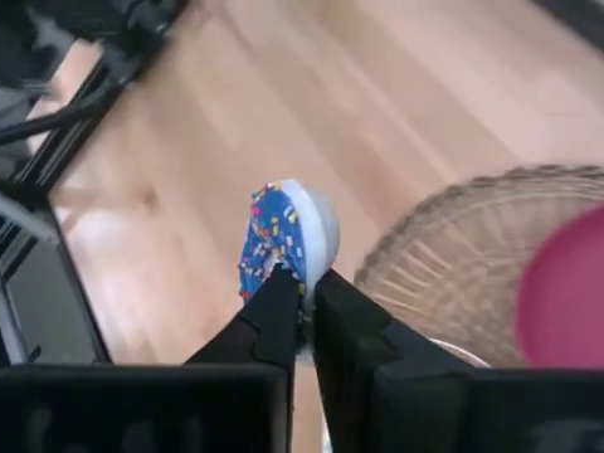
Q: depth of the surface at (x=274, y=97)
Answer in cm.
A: Approximately 52.4 centimeters
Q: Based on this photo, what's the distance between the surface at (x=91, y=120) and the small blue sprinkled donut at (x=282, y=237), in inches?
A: Approximately 28.1 inches
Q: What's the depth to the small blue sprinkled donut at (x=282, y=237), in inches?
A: Approximately 4.4 inches
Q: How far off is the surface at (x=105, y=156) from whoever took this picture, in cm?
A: Approximately 68.3 centimeters
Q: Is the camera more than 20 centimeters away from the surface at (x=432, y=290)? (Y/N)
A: Y
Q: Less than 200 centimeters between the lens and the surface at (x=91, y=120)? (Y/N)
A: Y
